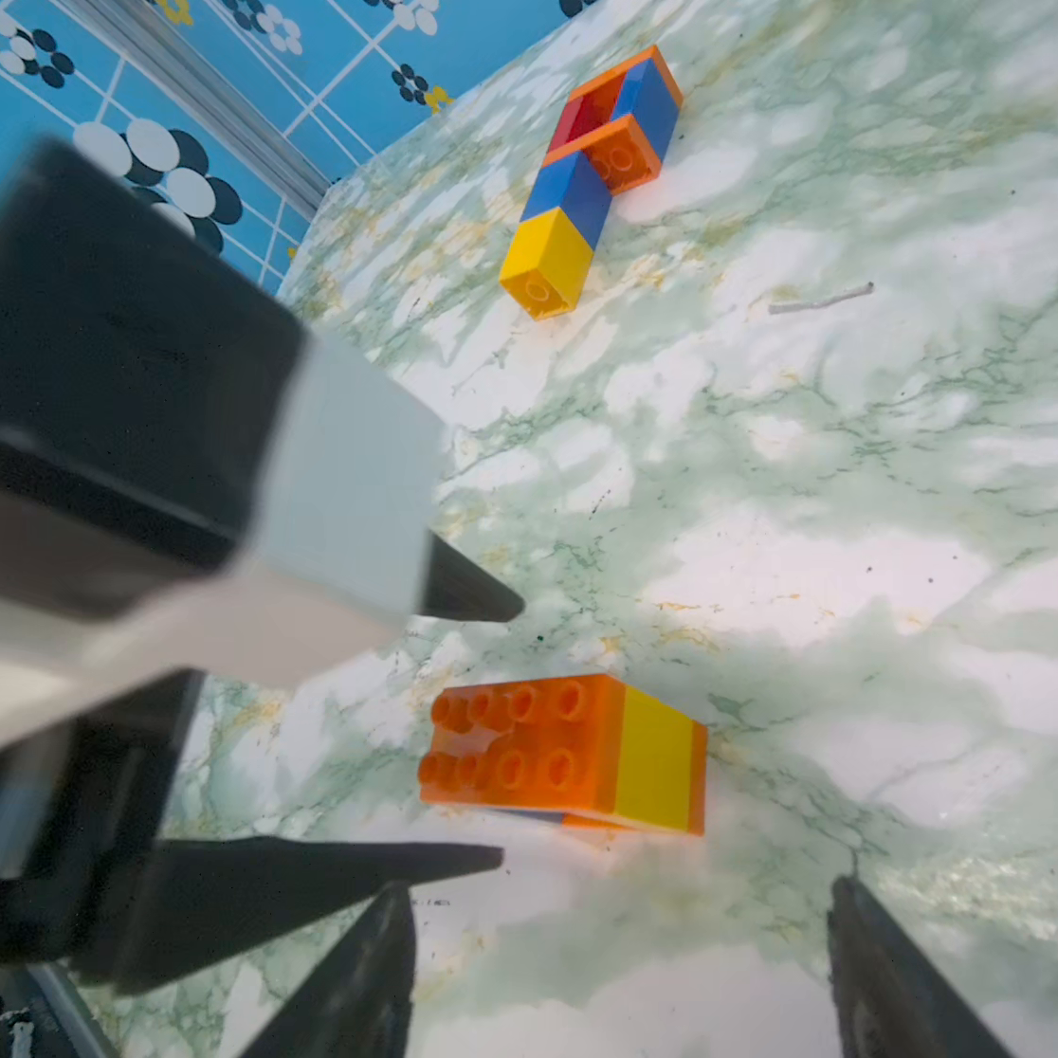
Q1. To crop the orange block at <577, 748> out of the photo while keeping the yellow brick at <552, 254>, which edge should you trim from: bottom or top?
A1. bottom

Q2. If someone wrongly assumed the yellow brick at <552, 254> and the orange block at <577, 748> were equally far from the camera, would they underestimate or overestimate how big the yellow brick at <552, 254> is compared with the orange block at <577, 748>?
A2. underestimate

